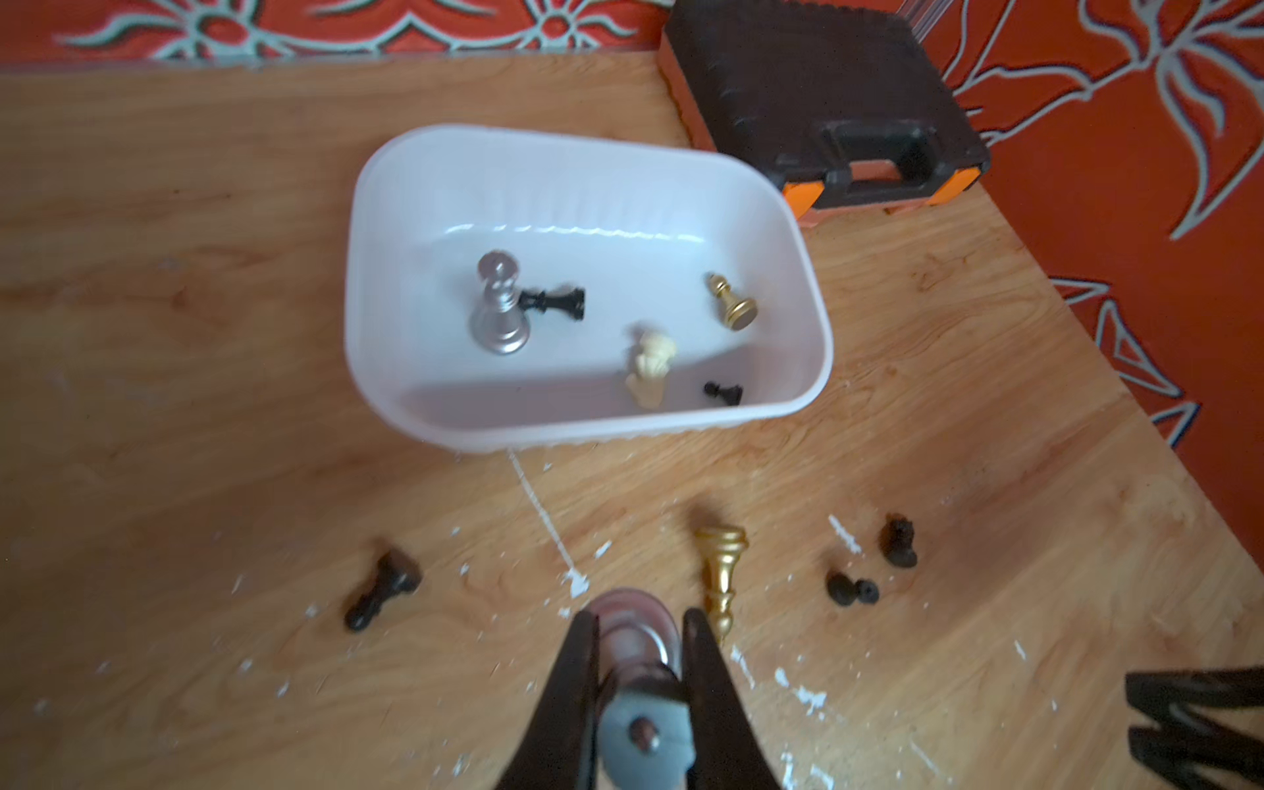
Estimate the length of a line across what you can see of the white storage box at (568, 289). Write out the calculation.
True span ≈ 24.4 cm
Edge pixels: (345, 289), (819, 289)
Span in the image = 819 - 345 = 474 px
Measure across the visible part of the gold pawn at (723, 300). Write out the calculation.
True span ≈ 3.9 cm
Edge pixels: (708, 288), (751, 322)
Span in the image = √((751 - 708)² + (322 - 288)²) = 55 px
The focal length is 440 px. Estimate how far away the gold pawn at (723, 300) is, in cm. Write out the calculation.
Depth = focal length × true span / span in the image = 440 × 3.9 / 55 = 31.2 cm
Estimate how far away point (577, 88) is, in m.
0.36
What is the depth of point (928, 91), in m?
0.40
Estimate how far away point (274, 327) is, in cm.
23.6
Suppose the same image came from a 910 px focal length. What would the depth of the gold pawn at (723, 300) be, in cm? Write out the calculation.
Depth = focal length × true span / span in the image = 910 × 3.9 / 55 = 64.5 cm
